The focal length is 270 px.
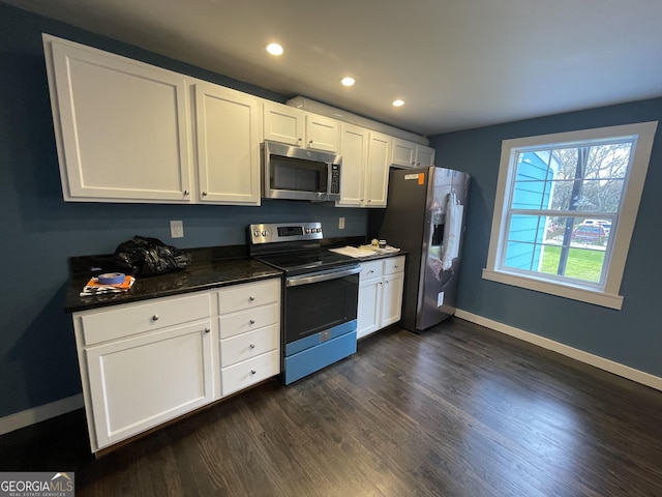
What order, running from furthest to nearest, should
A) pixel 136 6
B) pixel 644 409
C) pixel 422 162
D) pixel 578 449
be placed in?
pixel 422 162 > pixel 644 409 > pixel 578 449 > pixel 136 6

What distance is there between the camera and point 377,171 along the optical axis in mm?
2979

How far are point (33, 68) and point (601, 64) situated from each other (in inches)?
136

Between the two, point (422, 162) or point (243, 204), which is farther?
point (422, 162)

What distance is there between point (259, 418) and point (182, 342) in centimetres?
74

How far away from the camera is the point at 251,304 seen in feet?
6.07

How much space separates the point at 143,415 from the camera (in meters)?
1.52

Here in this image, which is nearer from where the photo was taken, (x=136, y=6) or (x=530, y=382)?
(x=136, y=6)

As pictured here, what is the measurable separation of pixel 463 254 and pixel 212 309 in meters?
3.12

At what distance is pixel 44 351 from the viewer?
168cm

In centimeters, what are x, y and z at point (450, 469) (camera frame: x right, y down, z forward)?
(67, 124, 150)

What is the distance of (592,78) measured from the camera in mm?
1929

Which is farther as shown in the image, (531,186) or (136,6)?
(531,186)

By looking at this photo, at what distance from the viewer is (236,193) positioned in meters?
2.02

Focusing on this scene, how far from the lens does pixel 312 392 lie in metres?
2.06

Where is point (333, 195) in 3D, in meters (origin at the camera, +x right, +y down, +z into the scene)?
(0.02, -0.51, 2.53)

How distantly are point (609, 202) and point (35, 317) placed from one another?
4633 millimetres

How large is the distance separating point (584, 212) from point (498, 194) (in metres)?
0.80

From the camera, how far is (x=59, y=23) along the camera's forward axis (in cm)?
154

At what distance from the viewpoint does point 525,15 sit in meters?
1.32

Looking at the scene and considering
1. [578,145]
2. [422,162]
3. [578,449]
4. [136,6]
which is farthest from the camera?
[422,162]

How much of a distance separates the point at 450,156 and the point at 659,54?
2.00 meters

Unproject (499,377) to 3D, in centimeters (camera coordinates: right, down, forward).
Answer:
(147, 113, 234)
